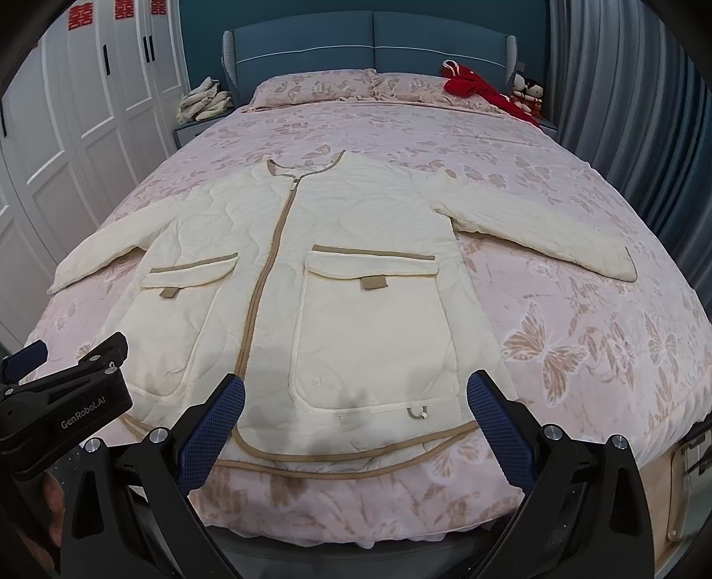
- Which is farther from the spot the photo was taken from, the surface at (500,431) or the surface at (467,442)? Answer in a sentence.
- When the surface at (500,431) and the surface at (467,442) are compared by camera distance, the farther is the surface at (467,442).
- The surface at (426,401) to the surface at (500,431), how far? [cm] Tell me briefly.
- The surface at (426,401) and the surface at (500,431) are 15.4cm apart.
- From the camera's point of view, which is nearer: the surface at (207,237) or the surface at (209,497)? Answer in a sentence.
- Of the surface at (207,237) and the surface at (209,497), nearest the camera position is the surface at (209,497).
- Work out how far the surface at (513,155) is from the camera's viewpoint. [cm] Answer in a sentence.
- Along the camera's viewing axis, the surface at (513,155) is 68.6cm out.
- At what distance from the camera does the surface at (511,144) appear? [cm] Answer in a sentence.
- The estimated depth of the surface at (511,144) from the camera is 76.1cm.
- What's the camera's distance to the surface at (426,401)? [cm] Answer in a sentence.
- From the viewpoint of this photo, the surface at (426,401) is 22.4cm away.
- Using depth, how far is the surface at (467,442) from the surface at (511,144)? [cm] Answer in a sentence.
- A straight line from the surface at (467,442) to the surface at (511,144) would be 98.5cm long.
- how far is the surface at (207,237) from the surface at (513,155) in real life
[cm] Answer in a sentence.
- The estimated distance from the surface at (207,237) to the surface at (513,155) is 87.1cm.
